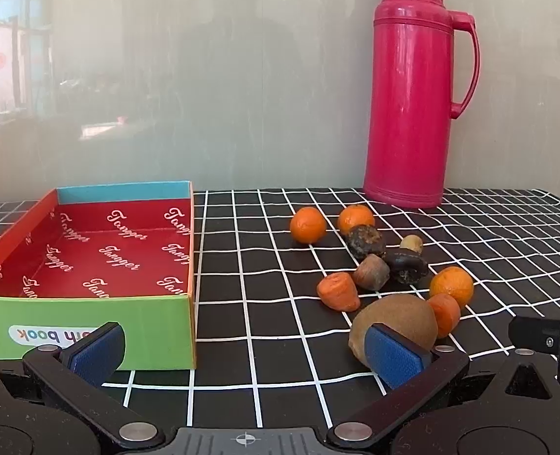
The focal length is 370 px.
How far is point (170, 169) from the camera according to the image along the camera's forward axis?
1.885 feet

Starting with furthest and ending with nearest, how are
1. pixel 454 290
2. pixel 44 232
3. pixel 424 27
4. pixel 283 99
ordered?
pixel 283 99 > pixel 424 27 > pixel 44 232 > pixel 454 290

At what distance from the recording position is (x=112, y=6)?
0.46 m

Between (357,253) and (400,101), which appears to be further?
(400,101)

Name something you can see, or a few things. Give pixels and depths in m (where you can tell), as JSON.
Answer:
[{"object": "checked tablecloth", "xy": [246, 306], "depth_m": 0.286}, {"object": "box", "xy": [74, 291]}, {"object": "kiwi", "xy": [393, 326]}]

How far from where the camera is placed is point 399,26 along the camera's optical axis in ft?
1.46

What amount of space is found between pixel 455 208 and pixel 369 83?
246 millimetres

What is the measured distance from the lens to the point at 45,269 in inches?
12.05

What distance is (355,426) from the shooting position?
6.2 cm

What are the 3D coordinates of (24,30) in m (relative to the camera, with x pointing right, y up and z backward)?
(-0.418, 0.339, -0.437)

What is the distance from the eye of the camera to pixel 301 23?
520 millimetres

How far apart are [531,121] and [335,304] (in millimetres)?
684

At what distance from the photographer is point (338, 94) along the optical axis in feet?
1.88

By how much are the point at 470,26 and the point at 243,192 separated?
438 millimetres

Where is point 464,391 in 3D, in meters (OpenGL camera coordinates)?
(0.048, -0.041, -0.079)

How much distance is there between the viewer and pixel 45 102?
1.617 ft

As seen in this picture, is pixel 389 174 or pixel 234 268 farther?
pixel 389 174

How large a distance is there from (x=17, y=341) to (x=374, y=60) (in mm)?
555
